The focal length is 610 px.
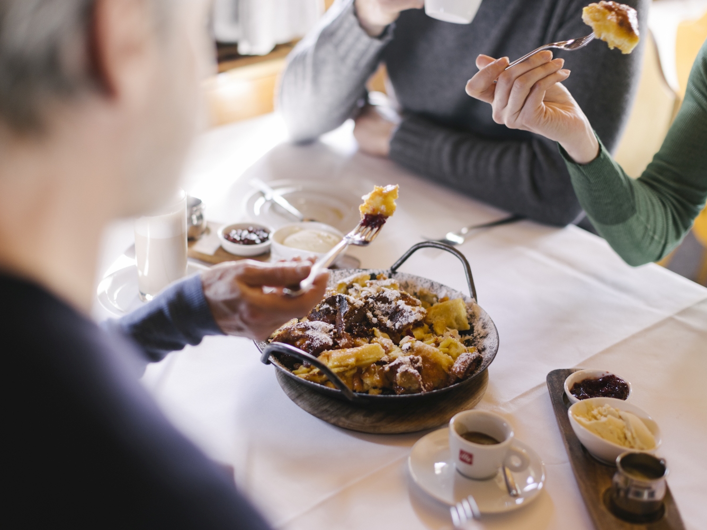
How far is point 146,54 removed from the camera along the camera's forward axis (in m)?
0.49

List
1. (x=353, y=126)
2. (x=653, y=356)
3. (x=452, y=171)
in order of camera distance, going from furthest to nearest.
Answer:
(x=353, y=126), (x=452, y=171), (x=653, y=356)

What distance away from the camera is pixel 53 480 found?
17.6 inches

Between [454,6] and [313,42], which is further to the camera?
[313,42]

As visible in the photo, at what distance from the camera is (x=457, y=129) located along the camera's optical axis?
6.10ft

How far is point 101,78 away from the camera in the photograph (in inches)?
18.0

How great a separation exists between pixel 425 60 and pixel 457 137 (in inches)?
12.0

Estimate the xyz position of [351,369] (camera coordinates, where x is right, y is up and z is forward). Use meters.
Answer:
(0.00, -0.16, 0.92)

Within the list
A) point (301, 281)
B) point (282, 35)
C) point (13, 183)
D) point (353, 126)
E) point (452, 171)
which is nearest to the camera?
point (13, 183)

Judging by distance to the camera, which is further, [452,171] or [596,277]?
[452,171]

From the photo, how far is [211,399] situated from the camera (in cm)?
98

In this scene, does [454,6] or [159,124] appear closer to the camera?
[159,124]

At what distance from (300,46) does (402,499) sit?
153 centimetres

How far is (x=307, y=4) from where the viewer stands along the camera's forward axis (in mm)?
3303

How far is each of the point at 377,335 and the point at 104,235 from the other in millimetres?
556

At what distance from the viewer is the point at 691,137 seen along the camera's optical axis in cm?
139

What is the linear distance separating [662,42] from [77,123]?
4692 mm

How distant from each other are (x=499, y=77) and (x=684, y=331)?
613mm

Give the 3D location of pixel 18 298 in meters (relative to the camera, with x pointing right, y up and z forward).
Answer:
(-0.25, -0.02, 0.45)

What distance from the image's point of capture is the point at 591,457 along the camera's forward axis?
2.85 ft

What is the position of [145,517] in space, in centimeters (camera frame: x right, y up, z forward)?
(-16, -19, 47)

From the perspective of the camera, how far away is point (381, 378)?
916 mm

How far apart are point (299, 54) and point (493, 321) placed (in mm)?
1140
